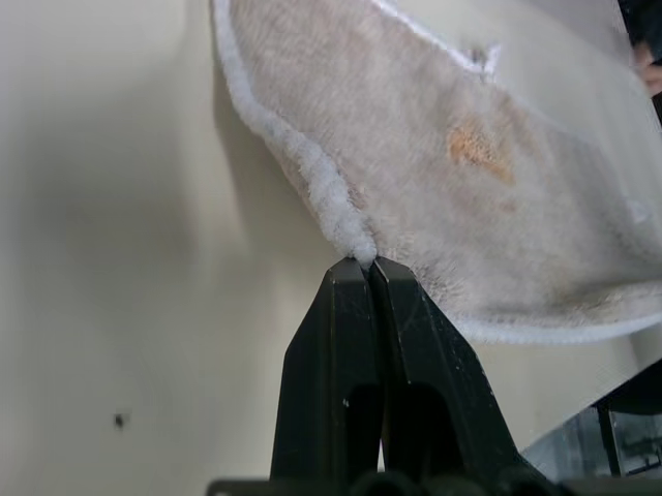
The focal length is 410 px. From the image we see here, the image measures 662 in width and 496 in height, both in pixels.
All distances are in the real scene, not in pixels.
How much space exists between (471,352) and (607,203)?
36.2 cm

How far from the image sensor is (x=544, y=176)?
28.7cm

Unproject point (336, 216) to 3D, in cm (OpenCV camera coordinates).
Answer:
(0.2, -0.8, 10.0)

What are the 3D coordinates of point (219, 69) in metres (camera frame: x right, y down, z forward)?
(-0.046, -0.076, 0.170)

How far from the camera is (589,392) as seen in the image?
0.916 feet

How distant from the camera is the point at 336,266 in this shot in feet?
0.291

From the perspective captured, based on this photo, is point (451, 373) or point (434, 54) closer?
point (451, 373)

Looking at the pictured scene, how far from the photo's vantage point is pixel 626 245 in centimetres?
33.5

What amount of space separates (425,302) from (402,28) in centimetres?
22.4

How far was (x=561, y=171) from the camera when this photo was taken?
1.020 feet

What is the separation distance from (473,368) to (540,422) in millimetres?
221

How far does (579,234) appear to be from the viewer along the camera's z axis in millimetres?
292

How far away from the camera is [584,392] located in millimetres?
276

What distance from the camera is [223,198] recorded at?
158 mm

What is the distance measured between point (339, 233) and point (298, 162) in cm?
3.3

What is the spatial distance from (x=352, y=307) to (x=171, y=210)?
0.325 feet

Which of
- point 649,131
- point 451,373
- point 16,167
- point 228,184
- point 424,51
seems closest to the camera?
point 451,373

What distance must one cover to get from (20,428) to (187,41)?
5.85 inches

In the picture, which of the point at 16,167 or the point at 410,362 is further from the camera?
the point at 16,167

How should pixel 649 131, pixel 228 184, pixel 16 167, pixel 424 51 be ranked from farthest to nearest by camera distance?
pixel 649 131, pixel 424 51, pixel 228 184, pixel 16 167

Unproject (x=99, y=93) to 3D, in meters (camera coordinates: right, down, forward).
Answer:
(-0.081, -0.055, 0.142)

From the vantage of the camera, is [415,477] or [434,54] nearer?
[415,477]

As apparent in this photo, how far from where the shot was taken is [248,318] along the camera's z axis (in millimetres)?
152
